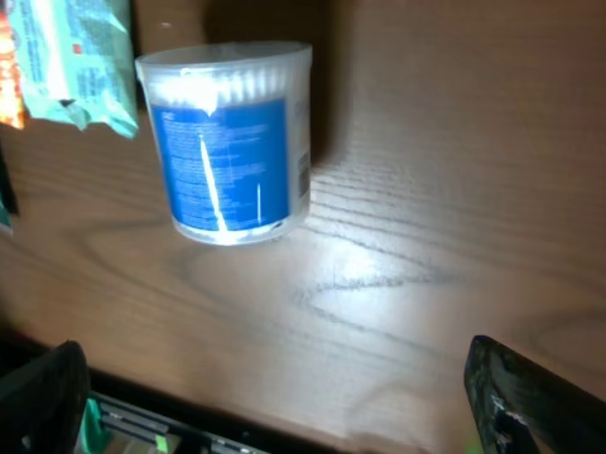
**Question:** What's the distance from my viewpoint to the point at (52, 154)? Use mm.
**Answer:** 291

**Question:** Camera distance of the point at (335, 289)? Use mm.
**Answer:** 278

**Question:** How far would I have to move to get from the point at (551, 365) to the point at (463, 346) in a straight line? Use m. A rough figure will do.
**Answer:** 0.05

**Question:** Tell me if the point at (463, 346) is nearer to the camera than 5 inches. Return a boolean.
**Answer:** false

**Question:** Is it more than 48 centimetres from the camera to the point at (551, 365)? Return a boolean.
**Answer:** false

